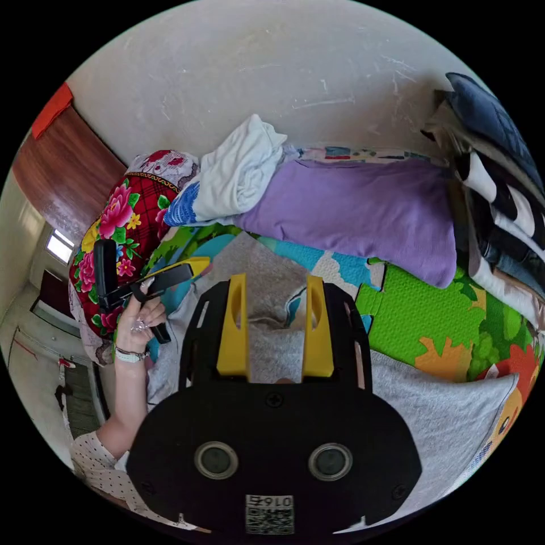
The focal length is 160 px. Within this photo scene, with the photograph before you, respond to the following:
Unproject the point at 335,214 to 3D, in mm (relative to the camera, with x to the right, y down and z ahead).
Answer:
(110, -113, 259)

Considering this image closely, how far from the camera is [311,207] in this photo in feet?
0.96

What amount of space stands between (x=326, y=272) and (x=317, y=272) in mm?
14

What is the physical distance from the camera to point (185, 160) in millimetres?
617

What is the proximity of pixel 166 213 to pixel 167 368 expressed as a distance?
1.737ft

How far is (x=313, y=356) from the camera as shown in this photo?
0.212 feet

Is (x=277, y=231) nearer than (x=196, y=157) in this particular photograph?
Yes

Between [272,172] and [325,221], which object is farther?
[272,172]

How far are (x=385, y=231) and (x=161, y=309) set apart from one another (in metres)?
0.40

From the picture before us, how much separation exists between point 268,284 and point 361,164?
1.183 ft

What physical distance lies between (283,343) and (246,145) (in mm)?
449

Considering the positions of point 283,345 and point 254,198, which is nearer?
point 283,345

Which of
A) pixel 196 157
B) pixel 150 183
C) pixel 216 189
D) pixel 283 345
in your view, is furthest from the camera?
pixel 196 157

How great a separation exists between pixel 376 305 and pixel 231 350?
0.21m

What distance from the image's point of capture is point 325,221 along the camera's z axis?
0.26 metres

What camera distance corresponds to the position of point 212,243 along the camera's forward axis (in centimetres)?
42.8

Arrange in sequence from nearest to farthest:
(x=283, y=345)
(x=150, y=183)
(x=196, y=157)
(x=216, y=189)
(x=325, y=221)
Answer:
(x=283, y=345) < (x=325, y=221) < (x=216, y=189) < (x=150, y=183) < (x=196, y=157)

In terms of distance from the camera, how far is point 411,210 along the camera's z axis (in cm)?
18.4

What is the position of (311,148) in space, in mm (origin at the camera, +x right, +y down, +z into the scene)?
(135, -461, 452)

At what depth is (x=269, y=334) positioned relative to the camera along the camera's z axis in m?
0.23

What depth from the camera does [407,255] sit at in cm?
16.7

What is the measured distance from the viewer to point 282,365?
204 mm

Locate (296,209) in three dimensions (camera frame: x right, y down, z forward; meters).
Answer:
(0.046, -0.139, 0.305)
